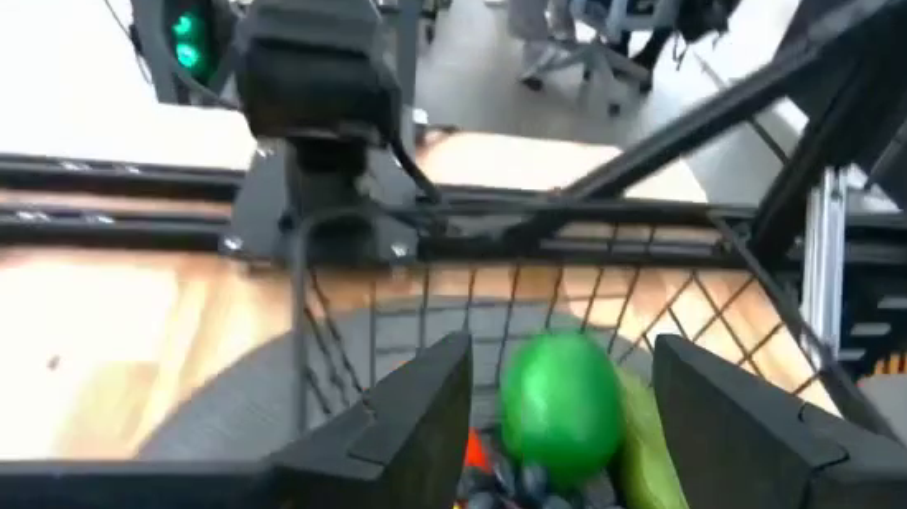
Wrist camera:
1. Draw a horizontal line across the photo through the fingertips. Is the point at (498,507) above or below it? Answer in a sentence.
In the photo, the point at (498,507) is below the fingertips.
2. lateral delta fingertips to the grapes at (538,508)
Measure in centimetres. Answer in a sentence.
The lateral offset of the grapes at (538,508) from the gripper fingertips is 0.4 centimetres to the left.
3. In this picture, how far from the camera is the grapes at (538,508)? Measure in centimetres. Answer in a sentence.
The grapes at (538,508) lies at roughly 24.5 centimetres from the camera.
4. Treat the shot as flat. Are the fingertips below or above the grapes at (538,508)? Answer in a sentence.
The fingertips appear above the grapes at (538,508) in the shot.
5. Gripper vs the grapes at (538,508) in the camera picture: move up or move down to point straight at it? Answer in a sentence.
Pointing the TCP at the grapes at (538,508) means moving it in the image down.
